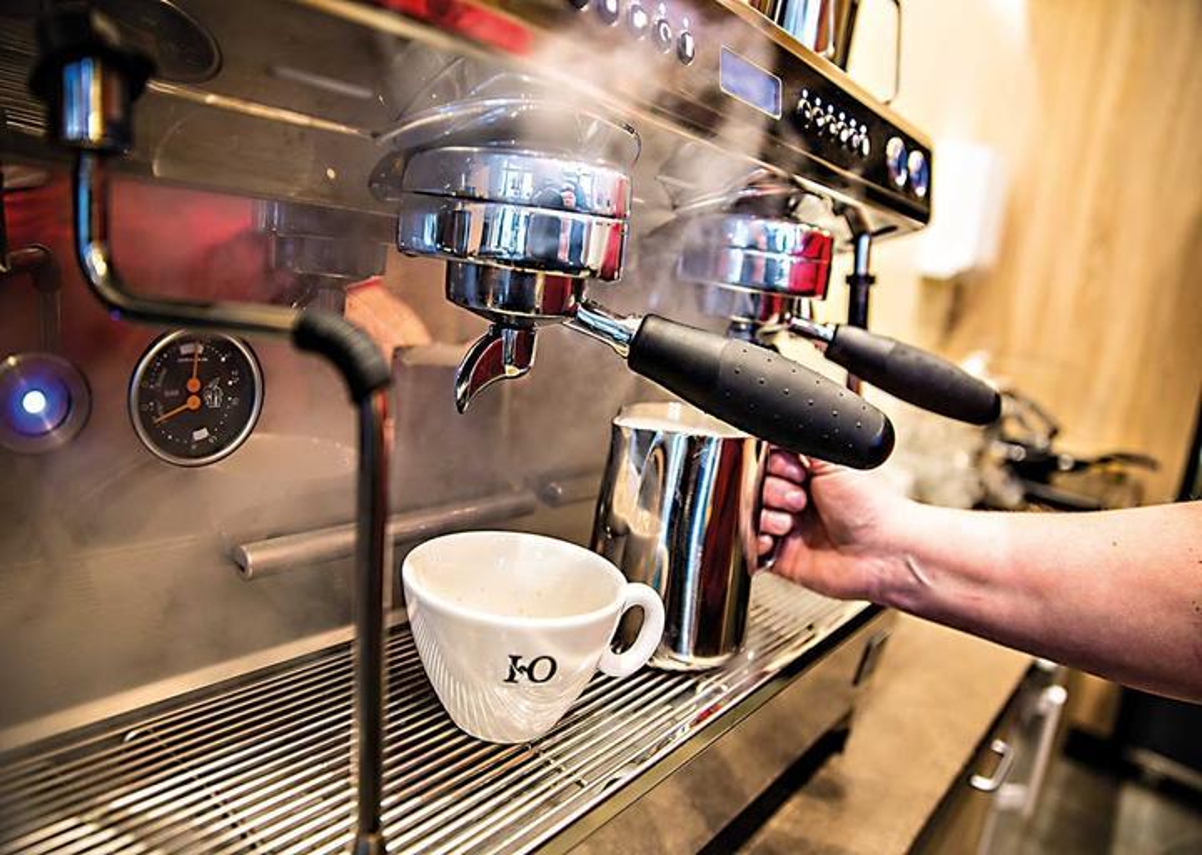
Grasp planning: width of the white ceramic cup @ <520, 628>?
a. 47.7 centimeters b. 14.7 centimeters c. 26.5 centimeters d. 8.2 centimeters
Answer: d. 8.2 centimeters
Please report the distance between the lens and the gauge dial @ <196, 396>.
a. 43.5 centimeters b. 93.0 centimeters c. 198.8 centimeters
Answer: a. 43.5 centimeters
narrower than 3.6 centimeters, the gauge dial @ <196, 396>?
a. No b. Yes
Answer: a. No
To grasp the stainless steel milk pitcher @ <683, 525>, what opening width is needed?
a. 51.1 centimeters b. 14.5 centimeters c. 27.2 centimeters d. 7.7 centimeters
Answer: d. 7.7 centimeters
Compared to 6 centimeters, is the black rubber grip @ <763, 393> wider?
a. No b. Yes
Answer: a. No
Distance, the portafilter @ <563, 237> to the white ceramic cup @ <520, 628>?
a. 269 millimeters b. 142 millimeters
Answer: b. 142 millimeters
